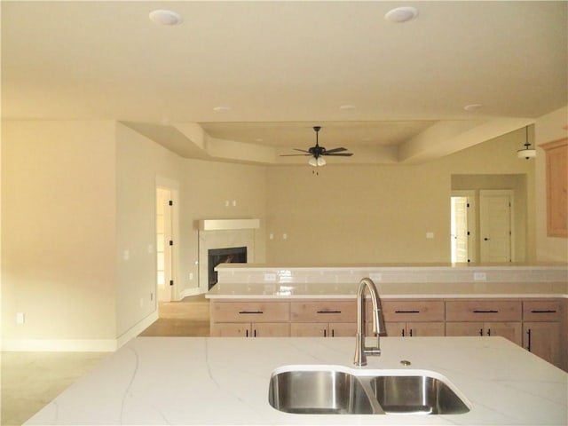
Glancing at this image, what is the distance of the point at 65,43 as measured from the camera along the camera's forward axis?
8.25 feet

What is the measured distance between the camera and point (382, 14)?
218 cm

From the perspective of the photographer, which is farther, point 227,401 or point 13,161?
point 13,161

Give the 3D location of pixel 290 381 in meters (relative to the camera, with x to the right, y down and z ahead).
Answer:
(0.03, 0.64, 1.60)

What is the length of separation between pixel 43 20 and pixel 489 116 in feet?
13.9

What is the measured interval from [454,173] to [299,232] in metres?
3.52

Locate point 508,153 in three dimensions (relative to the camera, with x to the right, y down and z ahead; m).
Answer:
(4.68, -1.23, 8.80)

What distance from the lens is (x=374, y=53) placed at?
2693 mm

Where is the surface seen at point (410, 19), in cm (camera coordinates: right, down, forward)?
(66, -102, 222)

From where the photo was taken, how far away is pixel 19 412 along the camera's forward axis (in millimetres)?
3160

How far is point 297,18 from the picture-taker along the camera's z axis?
2.21 m

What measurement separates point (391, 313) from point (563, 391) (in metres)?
1.99

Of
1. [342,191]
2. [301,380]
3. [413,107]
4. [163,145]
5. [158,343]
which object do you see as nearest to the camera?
[301,380]

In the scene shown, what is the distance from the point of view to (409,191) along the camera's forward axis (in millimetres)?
9047

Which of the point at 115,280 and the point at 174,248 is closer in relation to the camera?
the point at 115,280

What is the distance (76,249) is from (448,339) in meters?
4.07

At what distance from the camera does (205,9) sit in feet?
6.95

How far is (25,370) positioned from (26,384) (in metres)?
0.41

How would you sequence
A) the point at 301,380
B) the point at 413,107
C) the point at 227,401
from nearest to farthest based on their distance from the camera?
1. the point at 227,401
2. the point at 301,380
3. the point at 413,107

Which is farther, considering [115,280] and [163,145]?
[163,145]

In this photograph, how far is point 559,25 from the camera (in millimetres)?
2332

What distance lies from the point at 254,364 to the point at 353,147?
756 centimetres

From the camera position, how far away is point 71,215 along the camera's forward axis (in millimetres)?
4645
